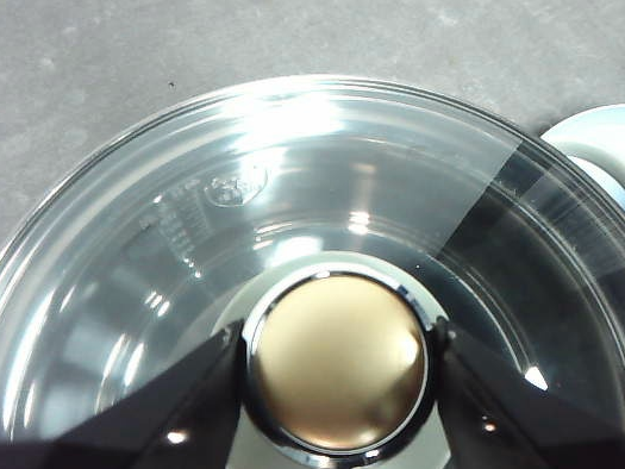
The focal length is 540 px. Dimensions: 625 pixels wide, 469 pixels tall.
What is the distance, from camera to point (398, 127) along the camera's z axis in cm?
22.3

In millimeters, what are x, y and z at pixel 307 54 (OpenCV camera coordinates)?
(-3, -134, 401)

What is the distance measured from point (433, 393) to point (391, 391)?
0.026 meters

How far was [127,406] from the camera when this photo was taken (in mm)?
83

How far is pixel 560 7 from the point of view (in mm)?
419

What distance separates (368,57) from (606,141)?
178 mm

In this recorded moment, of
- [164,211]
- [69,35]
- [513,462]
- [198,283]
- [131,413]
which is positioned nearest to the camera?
[513,462]

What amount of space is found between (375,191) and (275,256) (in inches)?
2.14

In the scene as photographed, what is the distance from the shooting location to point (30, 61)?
397mm

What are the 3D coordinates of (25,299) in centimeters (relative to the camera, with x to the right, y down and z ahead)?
(-9.9, 2.2, 19.3)

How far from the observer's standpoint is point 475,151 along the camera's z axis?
0.719 ft

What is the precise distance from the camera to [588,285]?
8.00 inches

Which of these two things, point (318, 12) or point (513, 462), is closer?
point (513, 462)

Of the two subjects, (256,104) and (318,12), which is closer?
(256,104)

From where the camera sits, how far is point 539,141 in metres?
0.213

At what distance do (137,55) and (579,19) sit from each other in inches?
13.30

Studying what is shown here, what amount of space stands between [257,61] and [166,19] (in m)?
0.079

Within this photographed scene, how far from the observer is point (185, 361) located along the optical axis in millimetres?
100

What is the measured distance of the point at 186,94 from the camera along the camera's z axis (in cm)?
38.6

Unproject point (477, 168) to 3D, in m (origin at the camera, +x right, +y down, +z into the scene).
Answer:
(0.068, -0.027, 0.221)

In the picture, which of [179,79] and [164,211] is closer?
[164,211]

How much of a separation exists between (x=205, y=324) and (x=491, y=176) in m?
0.142

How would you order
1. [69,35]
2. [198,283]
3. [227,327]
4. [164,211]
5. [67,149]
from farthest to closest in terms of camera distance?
1. [69,35]
2. [67,149]
3. [198,283]
4. [164,211]
5. [227,327]
